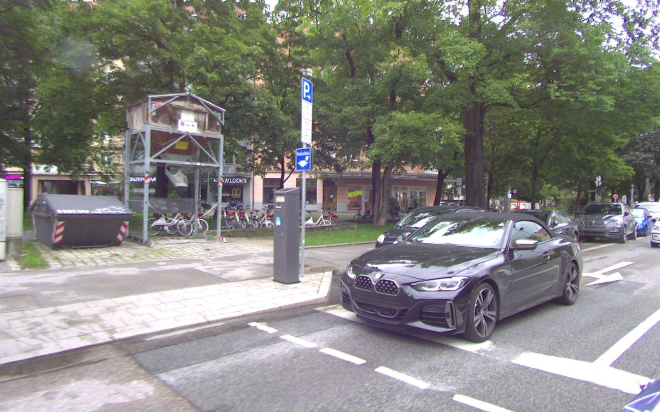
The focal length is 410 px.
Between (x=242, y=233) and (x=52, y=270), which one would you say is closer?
(x=52, y=270)

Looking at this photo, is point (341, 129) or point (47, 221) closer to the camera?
point (47, 221)

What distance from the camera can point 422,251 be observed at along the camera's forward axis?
507cm

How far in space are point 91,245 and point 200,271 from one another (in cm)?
431

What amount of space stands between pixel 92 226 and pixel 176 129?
11.7ft

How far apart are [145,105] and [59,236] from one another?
4.14m

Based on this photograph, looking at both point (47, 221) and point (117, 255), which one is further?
point (47, 221)

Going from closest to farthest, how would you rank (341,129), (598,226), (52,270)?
(52,270) → (598,226) → (341,129)

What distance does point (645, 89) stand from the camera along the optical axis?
55.3 ft

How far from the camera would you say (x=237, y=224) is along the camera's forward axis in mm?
16975

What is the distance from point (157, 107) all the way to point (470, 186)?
16323mm

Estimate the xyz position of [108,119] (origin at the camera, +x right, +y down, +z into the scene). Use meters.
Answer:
(-7.71, -2.87, 13.86)

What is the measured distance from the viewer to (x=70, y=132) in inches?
632

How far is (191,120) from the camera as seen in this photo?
12271mm

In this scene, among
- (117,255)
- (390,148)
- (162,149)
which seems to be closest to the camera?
(117,255)

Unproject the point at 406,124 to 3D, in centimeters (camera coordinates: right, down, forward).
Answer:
(296, -303, 1615)

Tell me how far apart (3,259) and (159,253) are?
10.1ft

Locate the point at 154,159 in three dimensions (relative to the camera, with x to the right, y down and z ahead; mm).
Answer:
(-5018, -1276, 11495)

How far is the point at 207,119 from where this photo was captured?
12666mm

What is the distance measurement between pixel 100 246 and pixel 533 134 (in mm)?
30793

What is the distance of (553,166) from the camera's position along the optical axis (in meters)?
31.5

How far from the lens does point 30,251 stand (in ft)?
29.0

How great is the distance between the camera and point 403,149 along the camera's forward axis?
19086 mm
